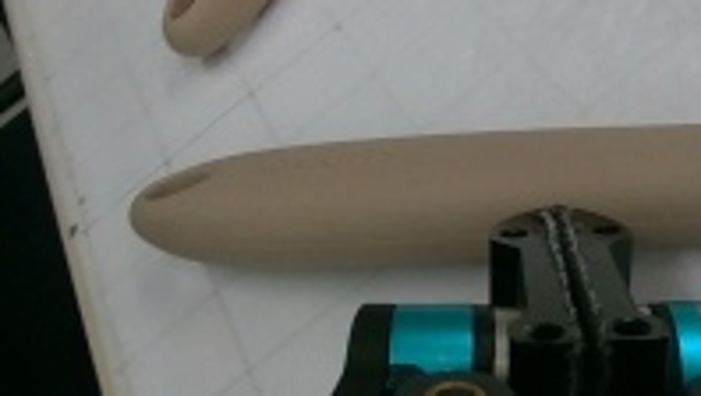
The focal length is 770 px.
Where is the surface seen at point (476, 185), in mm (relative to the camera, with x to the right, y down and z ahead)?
(17, -2, 102)

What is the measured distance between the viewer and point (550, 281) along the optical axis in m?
0.081

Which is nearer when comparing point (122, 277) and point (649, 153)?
point (649, 153)

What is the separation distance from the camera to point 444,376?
70mm

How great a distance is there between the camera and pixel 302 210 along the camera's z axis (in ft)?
0.388

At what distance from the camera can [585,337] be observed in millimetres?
75

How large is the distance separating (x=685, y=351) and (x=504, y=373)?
18mm

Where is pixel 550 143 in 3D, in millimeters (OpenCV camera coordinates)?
(27, -7, 100)

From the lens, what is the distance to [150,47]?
0.665 ft

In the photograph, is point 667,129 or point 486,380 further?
point 667,129

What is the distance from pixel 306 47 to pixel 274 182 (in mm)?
57

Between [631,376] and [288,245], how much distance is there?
2.66 inches

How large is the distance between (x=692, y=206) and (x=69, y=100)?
16.6 centimetres

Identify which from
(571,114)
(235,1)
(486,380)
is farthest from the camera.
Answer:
(235,1)

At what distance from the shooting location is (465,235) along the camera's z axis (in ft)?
0.341

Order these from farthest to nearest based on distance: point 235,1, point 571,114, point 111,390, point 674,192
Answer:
point 235,1
point 111,390
point 571,114
point 674,192

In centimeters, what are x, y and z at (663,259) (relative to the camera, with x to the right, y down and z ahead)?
(4.0, 0.8, 9.3)

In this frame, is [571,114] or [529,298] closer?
[529,298]

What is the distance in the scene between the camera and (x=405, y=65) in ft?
0.504

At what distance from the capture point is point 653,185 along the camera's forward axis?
0.091 m

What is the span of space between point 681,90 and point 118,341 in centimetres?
11.5

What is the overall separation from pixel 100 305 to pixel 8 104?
1524mm

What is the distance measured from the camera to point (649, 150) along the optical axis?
0.301 feet
